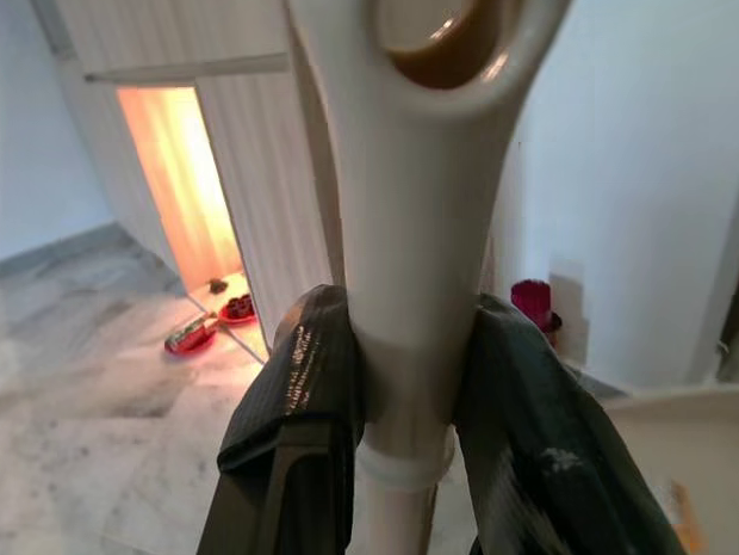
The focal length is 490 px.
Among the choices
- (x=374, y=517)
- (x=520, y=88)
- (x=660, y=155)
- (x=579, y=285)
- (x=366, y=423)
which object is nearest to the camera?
(x=520, y=88)

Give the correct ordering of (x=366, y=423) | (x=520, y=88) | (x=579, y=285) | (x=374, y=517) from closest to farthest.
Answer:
(x=520, y=88) < (x=366, y=423) < (x=374, y=517) < (x=579, y=285)

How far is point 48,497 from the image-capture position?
107.9 cm

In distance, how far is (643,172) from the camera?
818 mm

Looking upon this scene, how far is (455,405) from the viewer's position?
0.297 feet

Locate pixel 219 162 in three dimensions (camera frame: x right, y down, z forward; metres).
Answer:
(-0.322, -0.247, 1.044)

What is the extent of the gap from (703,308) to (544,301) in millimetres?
261

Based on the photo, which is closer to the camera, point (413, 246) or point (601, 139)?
point (413, 246)

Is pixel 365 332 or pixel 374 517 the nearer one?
pixel 365 332

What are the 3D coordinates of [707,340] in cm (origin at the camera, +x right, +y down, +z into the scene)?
(62.3, 11.6, 89.5)

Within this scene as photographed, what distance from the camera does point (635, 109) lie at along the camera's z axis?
793 millimetres

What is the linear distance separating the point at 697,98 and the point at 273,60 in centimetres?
65.1

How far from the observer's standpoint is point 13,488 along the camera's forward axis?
1119 mm

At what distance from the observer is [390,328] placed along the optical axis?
0.075 m

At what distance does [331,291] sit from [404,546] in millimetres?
76

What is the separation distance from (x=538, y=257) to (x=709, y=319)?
0.324 metres

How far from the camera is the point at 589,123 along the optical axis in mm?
848

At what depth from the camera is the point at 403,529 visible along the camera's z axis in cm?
11.8

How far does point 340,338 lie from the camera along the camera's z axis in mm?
76

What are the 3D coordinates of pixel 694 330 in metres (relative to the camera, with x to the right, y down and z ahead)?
(0.569, 0.092, 0.851)

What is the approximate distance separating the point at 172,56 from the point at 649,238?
0.998 metres
